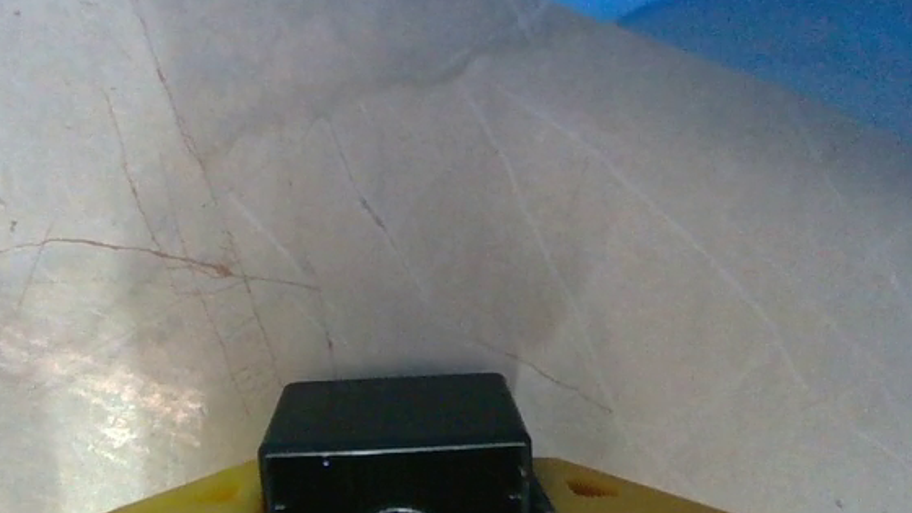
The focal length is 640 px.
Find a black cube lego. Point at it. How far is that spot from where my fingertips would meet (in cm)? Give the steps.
Where the fingertips would meet: at (403, 494), depth ~ 9.3 cm
Black cube lego: at (398, 477), depth ~ 7.6 cm
Forward = object depth - fingertip depth = 7.6 - 9.3 = -1.7 cm
Right of the fingertips ~ -0.1 cm
Down from the fingertips ~ -0.8 cm
Distance = sqrt(forward**2 + right**2 + down**2) = sqrt((-1.7)**2 + (-0.1)**2 + (-0.8)**2) = 1.9 cm
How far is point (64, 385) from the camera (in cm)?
9.8
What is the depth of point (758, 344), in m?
0.10
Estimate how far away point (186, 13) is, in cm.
8.6
